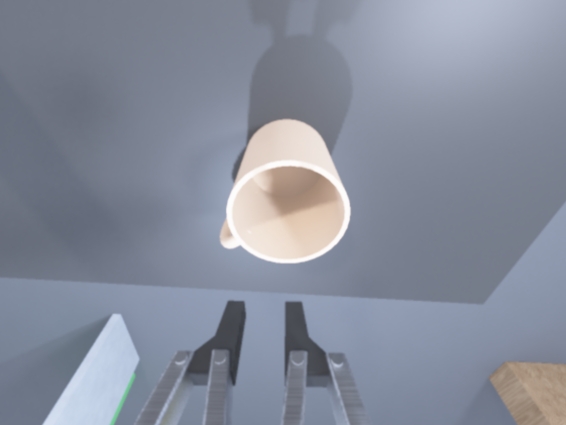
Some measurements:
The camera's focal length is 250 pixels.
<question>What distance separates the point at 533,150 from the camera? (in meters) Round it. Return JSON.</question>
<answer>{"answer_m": 0.26}</answer>
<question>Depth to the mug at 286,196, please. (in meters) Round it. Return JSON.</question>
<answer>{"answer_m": 0.29}</answer>
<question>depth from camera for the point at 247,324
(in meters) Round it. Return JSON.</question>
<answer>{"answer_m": 1.54}</answer>
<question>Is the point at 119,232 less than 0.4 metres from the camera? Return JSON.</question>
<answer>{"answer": true}</answer>
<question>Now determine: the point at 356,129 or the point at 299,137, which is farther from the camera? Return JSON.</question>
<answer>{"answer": "point at 356,129"}</answer>
